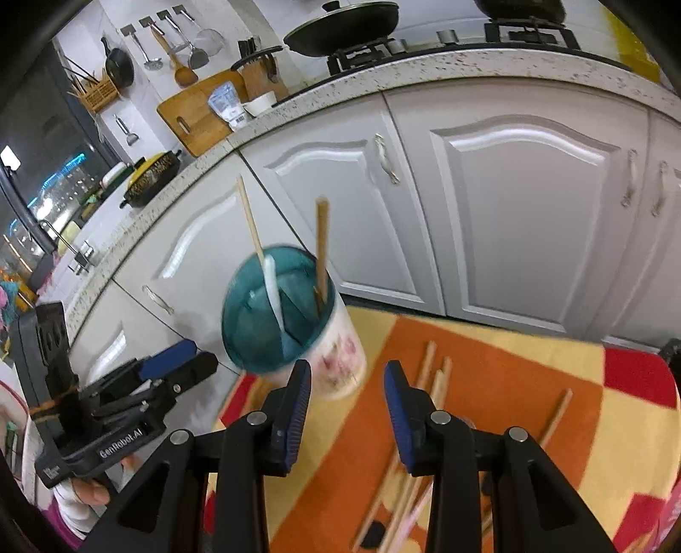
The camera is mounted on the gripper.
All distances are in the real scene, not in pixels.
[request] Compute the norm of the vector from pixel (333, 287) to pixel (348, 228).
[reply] 0.506 metres
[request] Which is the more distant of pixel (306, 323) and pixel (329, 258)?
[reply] Pixel (329, 258)
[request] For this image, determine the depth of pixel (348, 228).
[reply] 0.693 metres
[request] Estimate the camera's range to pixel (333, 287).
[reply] 0.224 metres
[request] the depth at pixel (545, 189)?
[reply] 0.311 metres
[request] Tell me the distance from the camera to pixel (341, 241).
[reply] 0.764 metres
